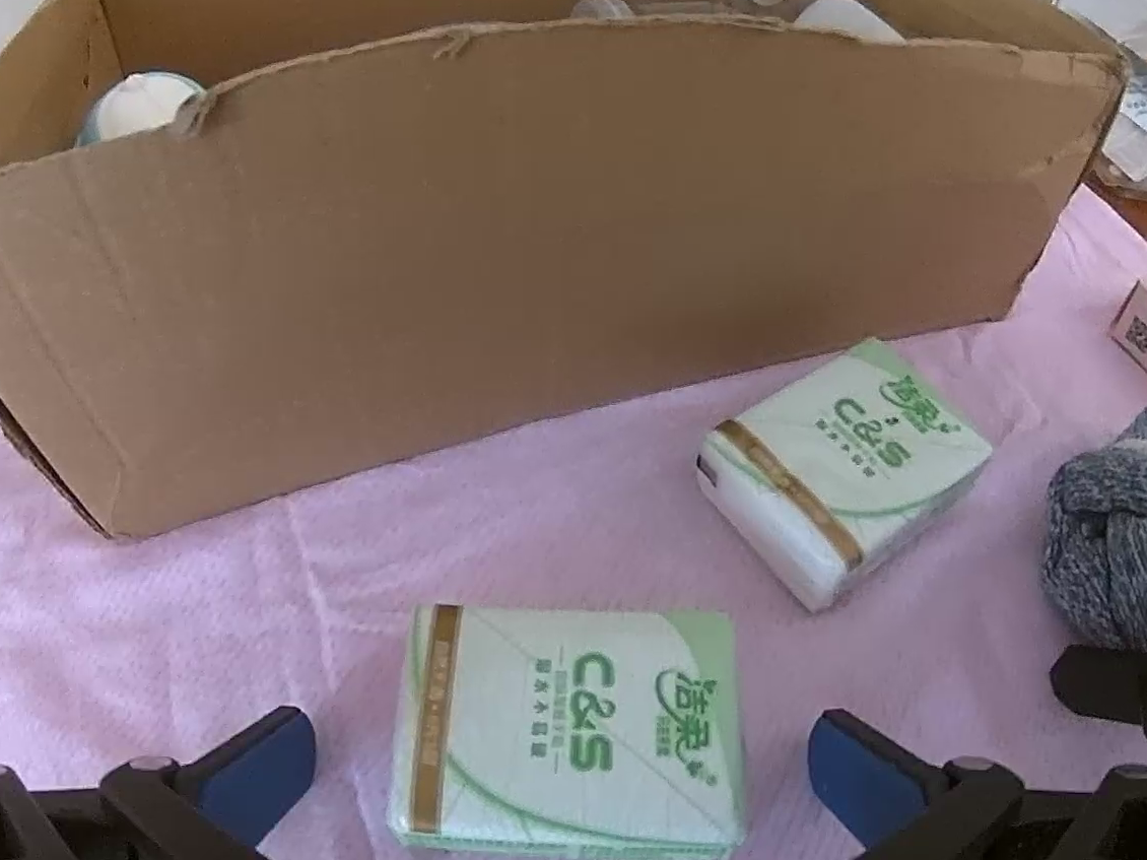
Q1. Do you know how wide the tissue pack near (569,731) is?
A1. ~6.1 cm

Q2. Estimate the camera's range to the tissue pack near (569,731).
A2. ~12.8 cm

